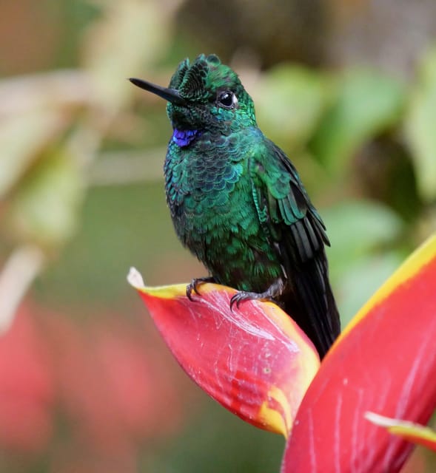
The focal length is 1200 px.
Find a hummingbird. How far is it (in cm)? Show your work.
Position in the image: (243, 200)
Edges: (176, 69), (323, 355)
Apparent size = sqrt((323 - 176)^2 + (355 - 69)^2) = 322 px
Physical size: about 9.2 cm
Depth = focal length * physical size / apparent size = 1200 * 9.2 / 322 = 34.3 cm
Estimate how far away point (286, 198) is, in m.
0.34
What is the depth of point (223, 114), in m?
0.34
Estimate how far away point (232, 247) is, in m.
0.34
